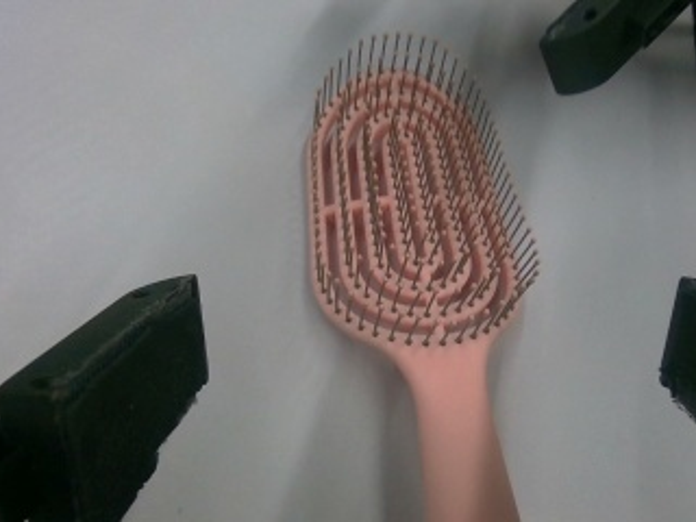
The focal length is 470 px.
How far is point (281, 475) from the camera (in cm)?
13.2
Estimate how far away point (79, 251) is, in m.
0.16
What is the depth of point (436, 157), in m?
0.18
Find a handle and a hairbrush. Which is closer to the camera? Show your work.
Handle: pixel (466, 481), depth ≈ 11.3 cm
Hairbrush: pixel (425, 255), depth ≈ 15.6 cm
Comparison: 11.3 < 15.6
Closer: handle
